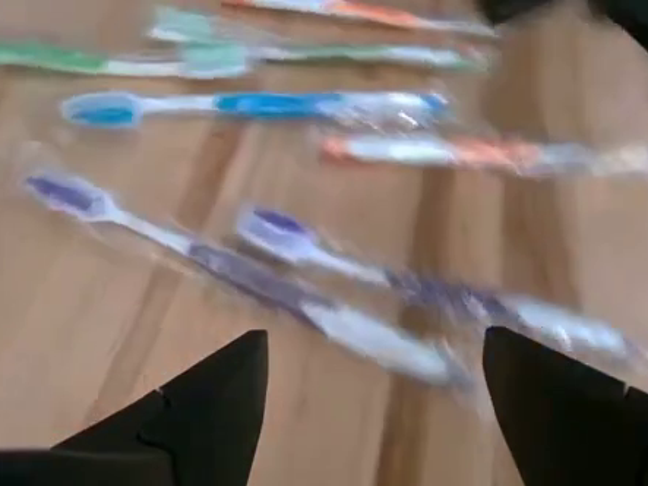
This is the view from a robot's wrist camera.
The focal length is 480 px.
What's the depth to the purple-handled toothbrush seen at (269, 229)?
196 mm

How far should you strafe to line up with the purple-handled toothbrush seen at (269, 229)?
Left: 40 mm

